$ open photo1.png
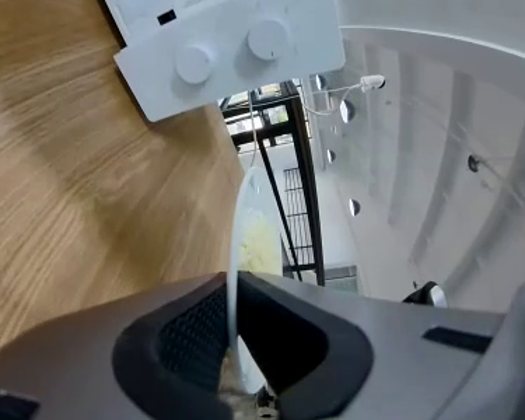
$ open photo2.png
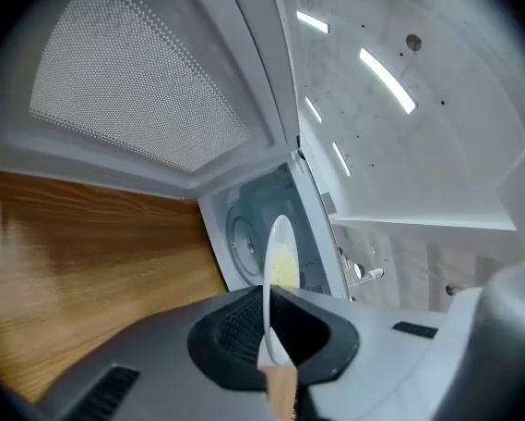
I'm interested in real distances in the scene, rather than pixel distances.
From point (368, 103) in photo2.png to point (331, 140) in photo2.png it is 2.5 m.
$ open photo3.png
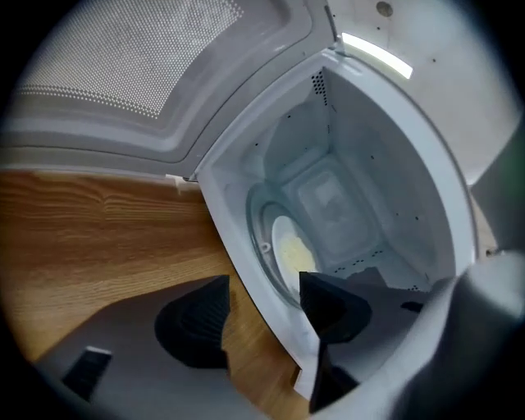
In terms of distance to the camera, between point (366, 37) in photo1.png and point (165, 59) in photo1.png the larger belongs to point (366, 37) in photo1.png.
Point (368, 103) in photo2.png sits 2.6 m from the camera.
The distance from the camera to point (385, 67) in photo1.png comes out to 4.0 m.
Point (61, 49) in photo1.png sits 0.1 m from the camera.
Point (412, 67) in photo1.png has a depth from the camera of 3.2 m.
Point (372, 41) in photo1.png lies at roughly 1.9 m from the camera.
